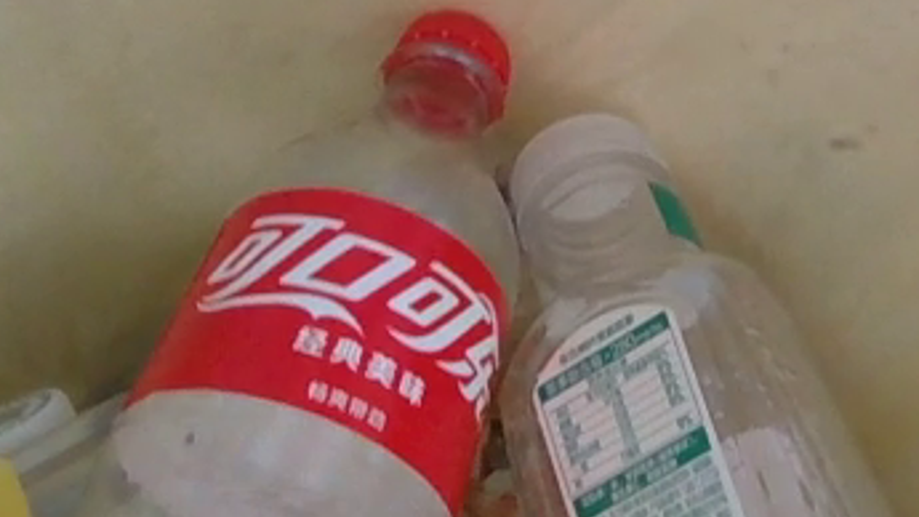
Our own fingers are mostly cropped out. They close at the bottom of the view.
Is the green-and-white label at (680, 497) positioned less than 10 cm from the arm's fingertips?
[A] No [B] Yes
B
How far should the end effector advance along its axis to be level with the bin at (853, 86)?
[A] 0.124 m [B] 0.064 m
A
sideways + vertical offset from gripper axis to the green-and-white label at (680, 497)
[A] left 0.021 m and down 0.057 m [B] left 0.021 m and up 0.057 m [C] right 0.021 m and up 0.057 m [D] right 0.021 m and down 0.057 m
D
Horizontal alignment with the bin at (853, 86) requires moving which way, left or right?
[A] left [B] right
B
